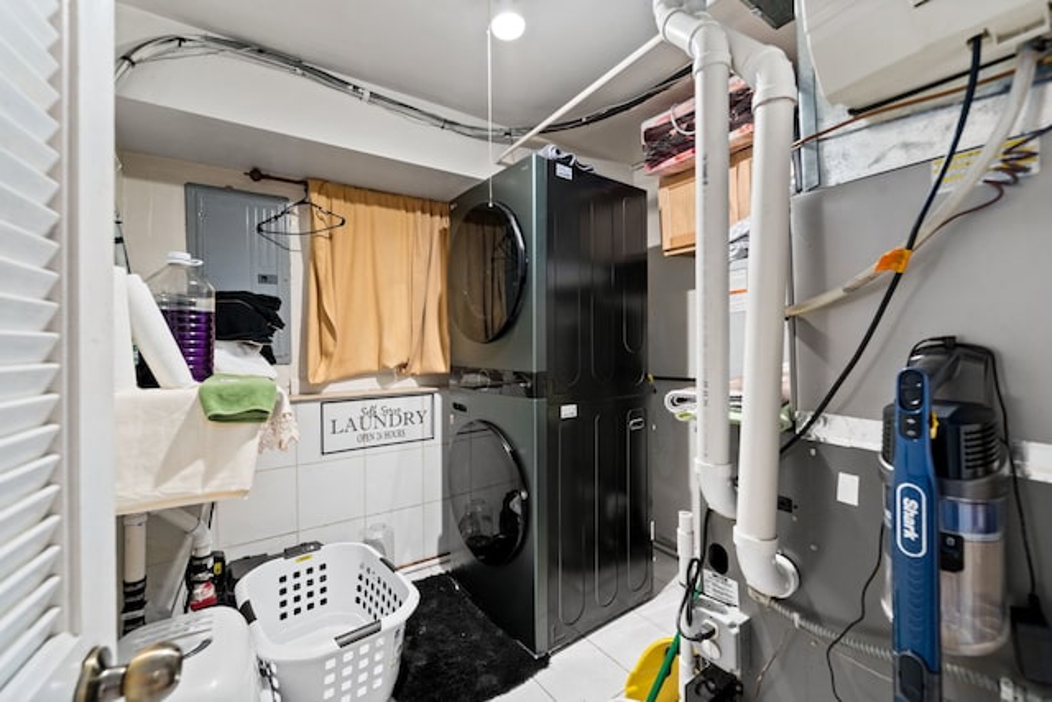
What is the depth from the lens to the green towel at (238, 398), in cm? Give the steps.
Edge pixels: (198, 396), (277, 400)
Real size parallel to the image plane ≈ 21.6 cm
Size in pixels = √((277 − 198)² + (400 − 396)²) = 79 px
Focal length ≈ 420 px
Depth = focal length × real size ÷ size in pixels = 420 × 21.6 ÷ 79 = 114.8 cm
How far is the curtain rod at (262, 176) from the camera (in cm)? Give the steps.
Edge pixels: (244, 172), (306, 187)
Real size parallel to the image plane ≈ 32.9 cm
Size in pixels = √((306 − 244)² + (187 − 172)²) = 64 px
Depth = focal length × real size ÷ size in pixels = 420 × 32.9 ÷ 64 = 215.9 cm
